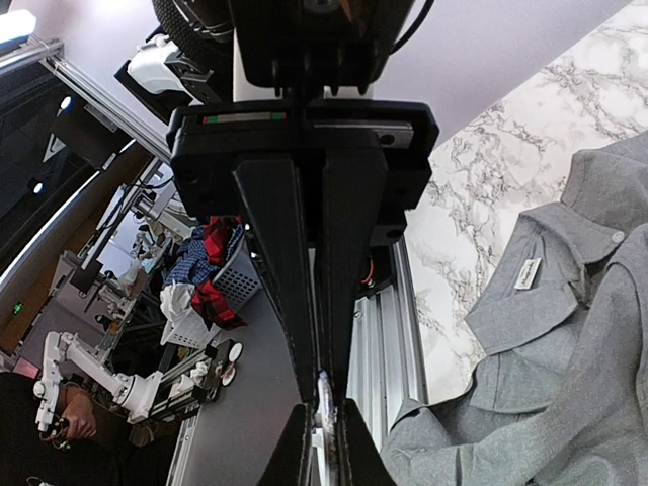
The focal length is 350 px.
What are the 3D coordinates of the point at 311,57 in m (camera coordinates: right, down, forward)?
(-0.001, -0.041, 0.071)

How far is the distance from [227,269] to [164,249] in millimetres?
2718

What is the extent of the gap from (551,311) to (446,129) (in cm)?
44.8

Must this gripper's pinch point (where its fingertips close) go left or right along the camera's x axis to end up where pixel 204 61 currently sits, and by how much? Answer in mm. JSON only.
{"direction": "left", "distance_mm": 72}

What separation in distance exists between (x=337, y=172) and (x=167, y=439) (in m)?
0.841

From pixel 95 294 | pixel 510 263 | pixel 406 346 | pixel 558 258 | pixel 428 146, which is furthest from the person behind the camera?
pixel 95 294

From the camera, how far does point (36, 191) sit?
3.542 m

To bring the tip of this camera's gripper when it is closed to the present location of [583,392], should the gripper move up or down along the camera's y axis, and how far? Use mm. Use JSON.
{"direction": "down", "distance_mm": 25}

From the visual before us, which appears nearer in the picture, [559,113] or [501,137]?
[559,113]

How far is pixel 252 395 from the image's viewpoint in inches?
20.77

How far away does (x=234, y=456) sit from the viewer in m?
0.458

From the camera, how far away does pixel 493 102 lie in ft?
1.779

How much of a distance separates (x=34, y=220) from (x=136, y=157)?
1679mm

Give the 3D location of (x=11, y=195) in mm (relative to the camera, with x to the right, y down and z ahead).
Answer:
(-3881, -570, 3264)

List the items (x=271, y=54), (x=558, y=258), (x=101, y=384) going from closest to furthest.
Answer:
(x=271, y=54), (x=558, y=258), (x=101, y=384)

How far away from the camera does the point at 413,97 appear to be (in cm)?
57.7

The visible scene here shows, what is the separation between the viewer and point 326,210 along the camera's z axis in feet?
0.342

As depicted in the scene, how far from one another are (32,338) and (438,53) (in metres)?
3.467

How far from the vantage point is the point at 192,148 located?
108 millimetres

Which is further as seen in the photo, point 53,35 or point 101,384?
point 101,384

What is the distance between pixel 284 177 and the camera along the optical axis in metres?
0.105

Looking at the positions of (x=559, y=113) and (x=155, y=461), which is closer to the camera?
(x=559, y=113)

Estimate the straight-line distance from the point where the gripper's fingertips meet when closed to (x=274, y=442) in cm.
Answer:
39.5

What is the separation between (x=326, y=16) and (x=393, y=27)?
0.047 ft

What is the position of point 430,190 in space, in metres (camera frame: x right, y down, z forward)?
(0.175, -0.075, 0.509)

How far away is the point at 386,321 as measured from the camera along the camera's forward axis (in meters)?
0.415

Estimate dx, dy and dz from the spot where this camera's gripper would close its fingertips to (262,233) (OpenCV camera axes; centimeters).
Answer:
(-1.7, -5.4, 0.9)
